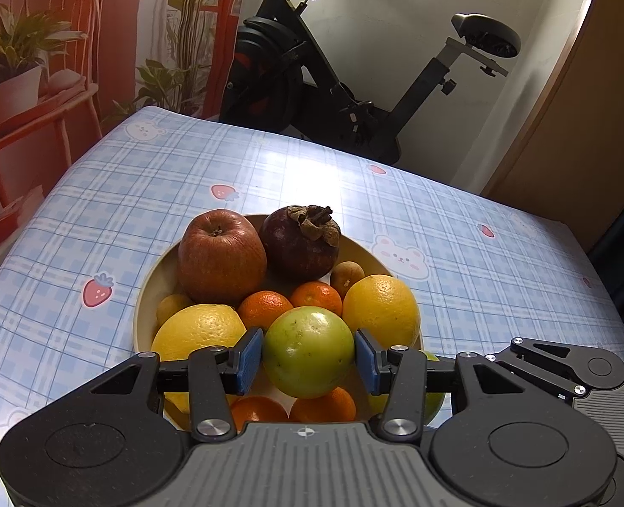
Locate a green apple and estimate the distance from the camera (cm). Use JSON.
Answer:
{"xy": [309, 351], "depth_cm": 12.4}

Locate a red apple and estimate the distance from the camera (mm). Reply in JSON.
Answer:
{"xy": [222, 256], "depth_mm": 178}

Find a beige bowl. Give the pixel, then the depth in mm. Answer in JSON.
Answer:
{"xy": [144, 294], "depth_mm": 179}

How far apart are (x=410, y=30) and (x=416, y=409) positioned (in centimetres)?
128.3

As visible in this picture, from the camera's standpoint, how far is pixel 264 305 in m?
0.182

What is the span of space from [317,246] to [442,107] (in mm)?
1152

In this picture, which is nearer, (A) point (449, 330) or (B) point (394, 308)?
(B) point (394, 308)

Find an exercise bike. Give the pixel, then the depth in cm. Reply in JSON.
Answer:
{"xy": [325, 79], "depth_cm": 91.7}

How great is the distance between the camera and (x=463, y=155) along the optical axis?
115.3 centimetres

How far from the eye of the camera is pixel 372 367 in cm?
10.7

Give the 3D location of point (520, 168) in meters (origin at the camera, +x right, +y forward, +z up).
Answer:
(0.445, 0.554, 0.183)

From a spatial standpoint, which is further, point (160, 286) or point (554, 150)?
point (554, 150)

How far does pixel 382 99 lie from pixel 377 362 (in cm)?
127.1

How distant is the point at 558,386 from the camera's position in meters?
0.119

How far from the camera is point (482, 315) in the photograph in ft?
0.943

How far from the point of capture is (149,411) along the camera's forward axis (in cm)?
5.9

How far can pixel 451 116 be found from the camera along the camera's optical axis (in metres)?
1.081

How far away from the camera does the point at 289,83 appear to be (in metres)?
0.971

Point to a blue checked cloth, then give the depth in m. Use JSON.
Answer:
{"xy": [461, 243], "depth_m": 0.361}

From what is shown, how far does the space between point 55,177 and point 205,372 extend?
752 millimetres

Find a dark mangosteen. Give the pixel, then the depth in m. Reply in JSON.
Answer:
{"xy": [300, 243], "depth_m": 0.214}

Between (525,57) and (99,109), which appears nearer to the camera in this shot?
(99,109)

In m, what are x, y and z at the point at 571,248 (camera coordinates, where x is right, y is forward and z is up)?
(0.529, 0.483, 0.012)
